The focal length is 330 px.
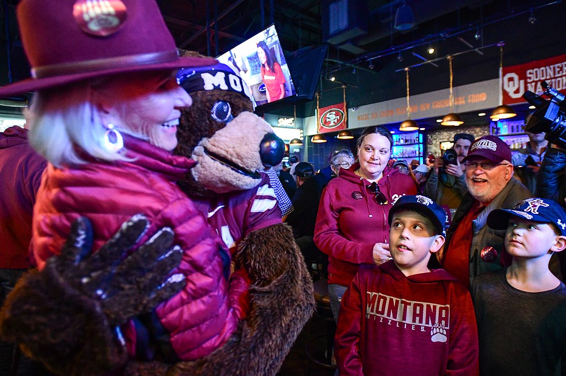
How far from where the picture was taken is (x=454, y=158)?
2895mm

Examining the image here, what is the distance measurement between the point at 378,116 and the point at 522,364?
367 inches

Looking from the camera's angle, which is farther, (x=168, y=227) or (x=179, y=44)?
(x=179, y=44)

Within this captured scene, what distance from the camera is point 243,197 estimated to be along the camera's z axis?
0.96 m

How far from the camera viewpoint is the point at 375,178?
2.10m

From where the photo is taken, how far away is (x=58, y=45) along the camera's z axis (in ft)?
2.19

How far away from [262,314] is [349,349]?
77cm

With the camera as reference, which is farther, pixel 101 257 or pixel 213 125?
pixel 213 125

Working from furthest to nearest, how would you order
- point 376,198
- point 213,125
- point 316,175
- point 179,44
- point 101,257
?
point 179,44, point 316,175, point 376,198, point 213,125, point 101,257

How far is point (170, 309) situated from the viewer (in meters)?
0.65

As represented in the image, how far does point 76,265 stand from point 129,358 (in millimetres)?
235

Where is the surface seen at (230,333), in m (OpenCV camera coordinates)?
(-0.11, 0.33, 0.74)

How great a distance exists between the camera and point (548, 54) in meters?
6.35

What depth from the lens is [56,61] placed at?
0.67m

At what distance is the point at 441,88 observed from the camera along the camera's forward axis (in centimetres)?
817

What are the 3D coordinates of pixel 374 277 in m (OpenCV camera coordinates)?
(0.43, 0.41, 1.47)

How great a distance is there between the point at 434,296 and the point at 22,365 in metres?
2.34

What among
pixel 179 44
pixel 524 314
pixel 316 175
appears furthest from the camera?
pixel 179 44

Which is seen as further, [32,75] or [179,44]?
[179,44]

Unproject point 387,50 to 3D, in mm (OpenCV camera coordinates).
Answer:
(2446, -3176, 7353)

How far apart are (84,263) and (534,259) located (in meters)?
1.54

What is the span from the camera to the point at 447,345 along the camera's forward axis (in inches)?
48.6

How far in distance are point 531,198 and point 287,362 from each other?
2.17m
